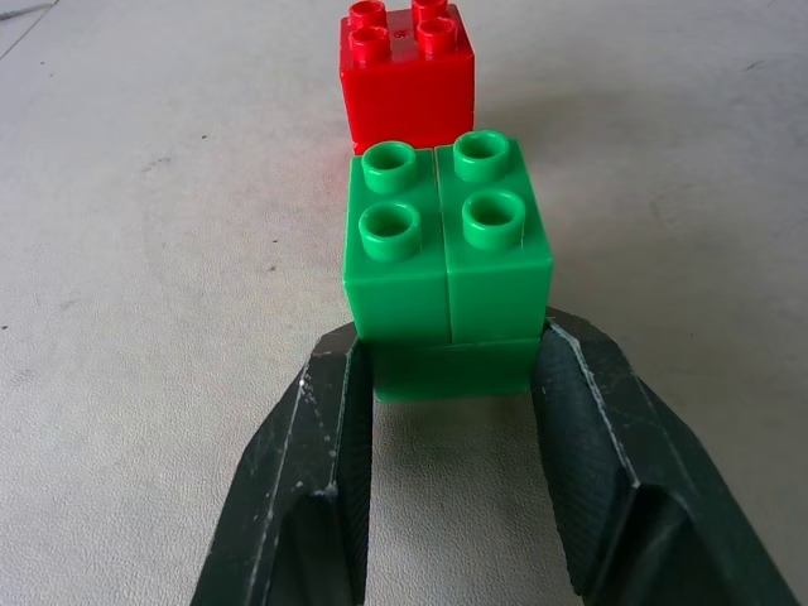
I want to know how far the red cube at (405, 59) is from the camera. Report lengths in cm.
It's about 12.0 cm away.

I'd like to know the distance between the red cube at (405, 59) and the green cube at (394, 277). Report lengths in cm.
~6.9 cm

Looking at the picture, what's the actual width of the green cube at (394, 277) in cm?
Roughly 1.6 cm.

